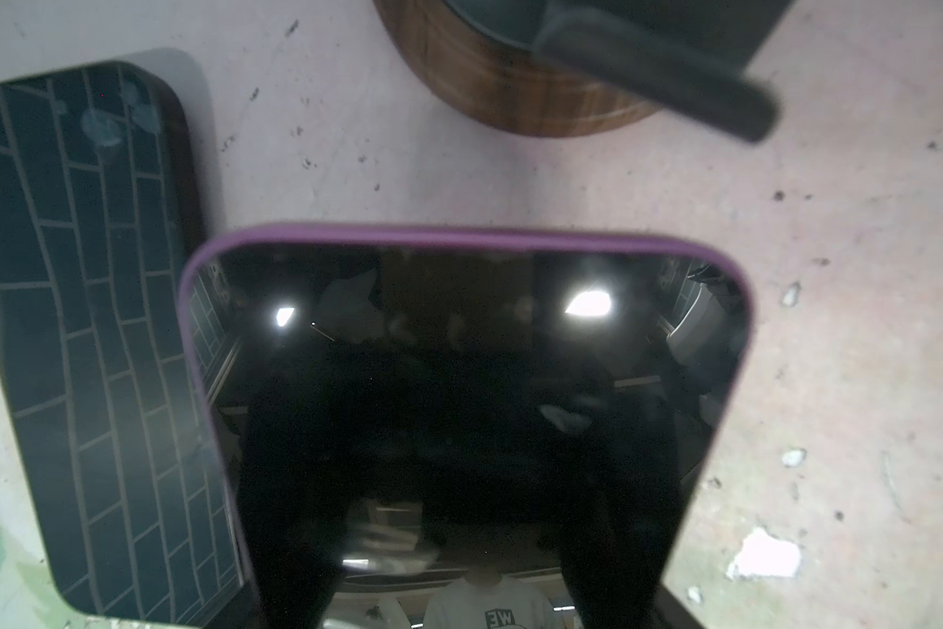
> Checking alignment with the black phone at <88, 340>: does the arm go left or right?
left
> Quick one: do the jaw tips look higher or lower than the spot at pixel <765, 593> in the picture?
higher
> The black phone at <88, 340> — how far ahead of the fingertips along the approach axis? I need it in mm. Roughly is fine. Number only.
32
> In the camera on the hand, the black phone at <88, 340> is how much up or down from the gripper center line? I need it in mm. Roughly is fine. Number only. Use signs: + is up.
40
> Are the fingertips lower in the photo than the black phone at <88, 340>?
yes
